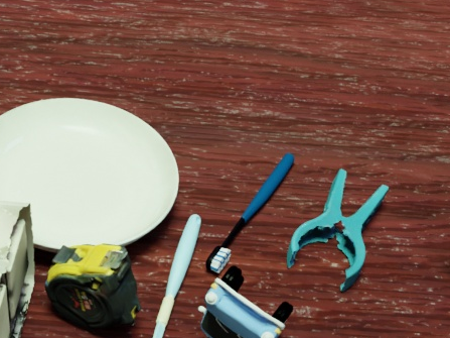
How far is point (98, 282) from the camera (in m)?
0.70
